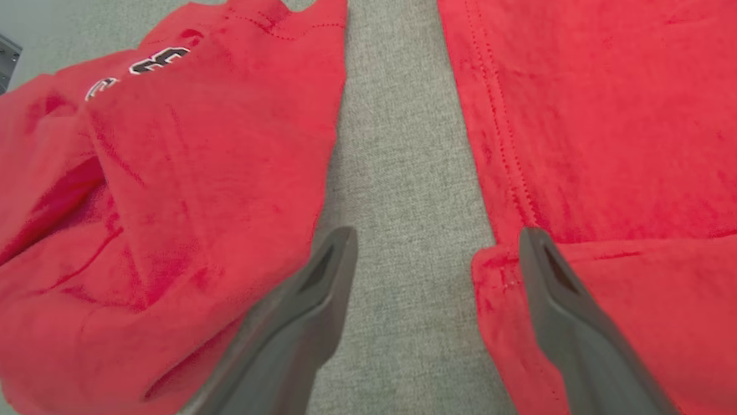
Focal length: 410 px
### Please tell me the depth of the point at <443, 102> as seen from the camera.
Around 0.171 metres.

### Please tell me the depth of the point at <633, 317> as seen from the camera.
Around 0.109 metres.

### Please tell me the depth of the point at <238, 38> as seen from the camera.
Around 0.187 metres.

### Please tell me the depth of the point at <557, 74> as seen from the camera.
Around 0.151 metres.

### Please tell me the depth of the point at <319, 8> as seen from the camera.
Around 0.197 metres.

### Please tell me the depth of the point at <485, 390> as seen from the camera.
Around 0.135 metres.

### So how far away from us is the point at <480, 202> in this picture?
Around 0.153 metres.

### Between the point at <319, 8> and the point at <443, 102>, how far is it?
Around 0.077 metres.

